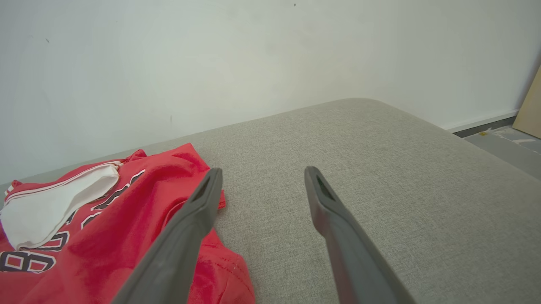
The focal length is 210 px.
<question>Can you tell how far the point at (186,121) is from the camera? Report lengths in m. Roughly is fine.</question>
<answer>0.56 meters</answer>
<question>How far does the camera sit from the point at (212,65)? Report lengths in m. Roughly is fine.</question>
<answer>0.51 meters</answer>
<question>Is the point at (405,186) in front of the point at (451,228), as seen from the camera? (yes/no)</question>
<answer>no</answer>
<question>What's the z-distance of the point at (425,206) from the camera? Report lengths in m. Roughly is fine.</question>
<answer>0.19 meters</answer>
